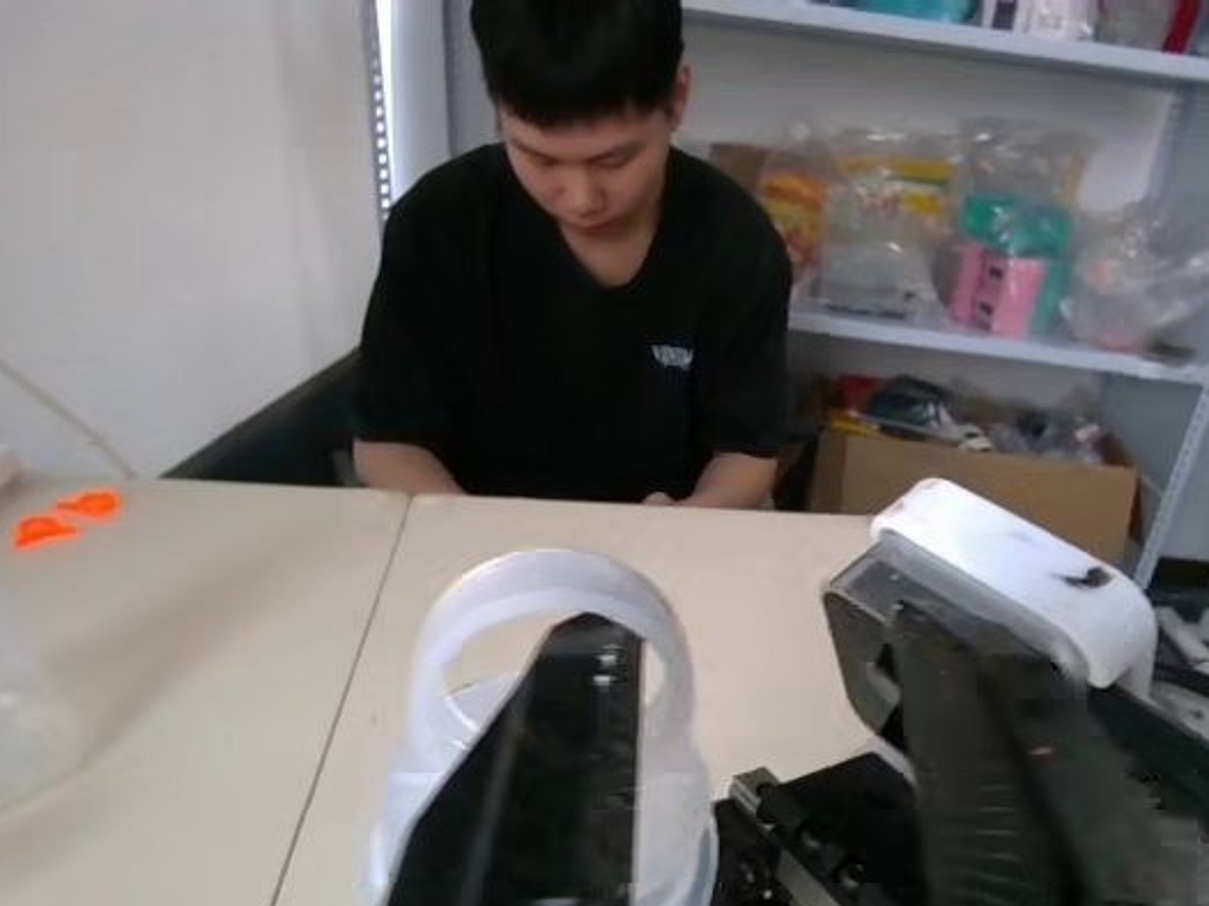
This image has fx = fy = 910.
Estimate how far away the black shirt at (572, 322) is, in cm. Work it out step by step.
Real size ≈ 44.7 cm
Endpoints: (367, 315), (782, 330)
Size in pixels = √((782 - 367)² + (330 - 315)²) = 415 px
Depth = focal length · real size / size in pixels = 910 · 44.7 / 415 = 98.0 cm
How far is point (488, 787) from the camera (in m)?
0.07
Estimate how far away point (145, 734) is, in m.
0.43
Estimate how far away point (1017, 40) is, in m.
1.42
